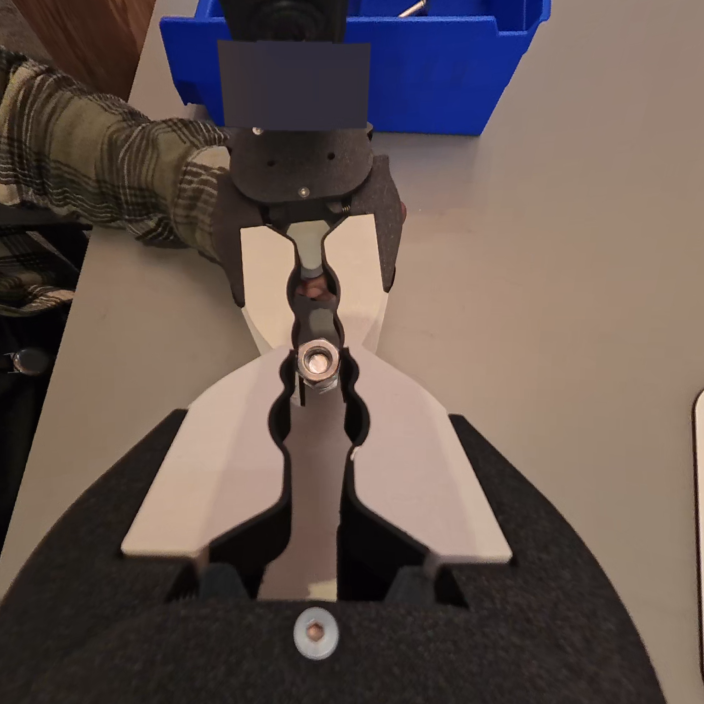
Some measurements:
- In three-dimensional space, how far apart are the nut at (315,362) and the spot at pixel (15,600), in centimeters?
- 10.9 centimeters
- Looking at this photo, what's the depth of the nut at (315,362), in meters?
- 0.146 meters
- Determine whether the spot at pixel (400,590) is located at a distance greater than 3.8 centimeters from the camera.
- yes
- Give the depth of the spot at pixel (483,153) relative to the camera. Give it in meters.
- 0.375 meters
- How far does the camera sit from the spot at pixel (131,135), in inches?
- 11.3 inches
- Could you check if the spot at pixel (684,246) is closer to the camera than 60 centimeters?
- yes
